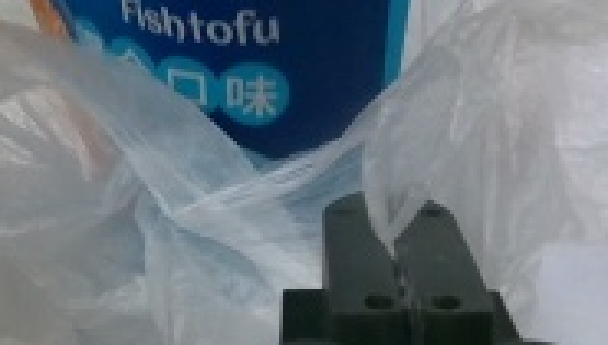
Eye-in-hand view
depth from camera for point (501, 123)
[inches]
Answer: 4.9 inches
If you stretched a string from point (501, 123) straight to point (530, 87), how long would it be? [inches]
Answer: 0.4 inches
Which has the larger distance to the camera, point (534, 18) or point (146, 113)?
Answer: point (146, 113)
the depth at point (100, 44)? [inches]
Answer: 6.5 inches
